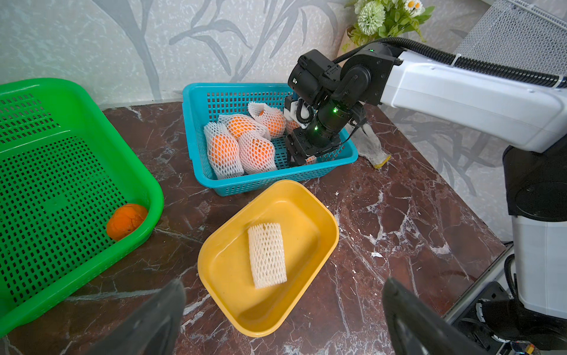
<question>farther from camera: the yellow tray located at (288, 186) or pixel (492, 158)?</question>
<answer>pixel (492, 158)</answer>
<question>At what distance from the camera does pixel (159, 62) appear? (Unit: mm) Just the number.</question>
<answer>502</answer>
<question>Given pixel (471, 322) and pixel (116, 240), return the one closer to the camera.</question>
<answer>pixel (116, 240)</answer>
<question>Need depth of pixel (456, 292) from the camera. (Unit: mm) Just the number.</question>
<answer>447</answer>
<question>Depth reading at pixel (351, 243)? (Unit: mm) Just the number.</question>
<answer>450</answer>
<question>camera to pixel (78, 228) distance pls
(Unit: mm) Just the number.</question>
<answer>341</answer>
